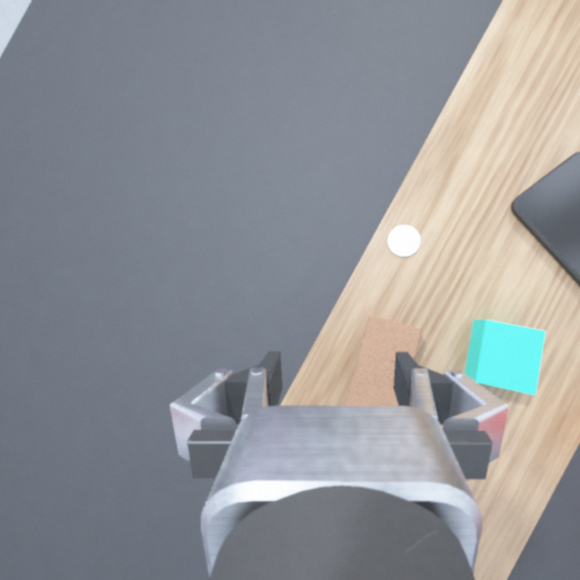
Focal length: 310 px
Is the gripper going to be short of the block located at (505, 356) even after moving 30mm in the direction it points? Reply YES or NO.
YES
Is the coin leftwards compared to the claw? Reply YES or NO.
NO
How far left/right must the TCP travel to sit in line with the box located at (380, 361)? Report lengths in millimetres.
Close to 31mm right.
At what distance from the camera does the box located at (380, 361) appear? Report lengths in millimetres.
I'd say 218mm.
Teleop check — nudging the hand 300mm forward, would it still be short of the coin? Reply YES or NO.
NO
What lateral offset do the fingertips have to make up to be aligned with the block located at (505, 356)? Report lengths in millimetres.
112mm right, more or less.
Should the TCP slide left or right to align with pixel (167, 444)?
Confirmed: left.
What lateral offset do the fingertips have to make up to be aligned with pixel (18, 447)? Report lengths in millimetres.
Close to 293mm left.
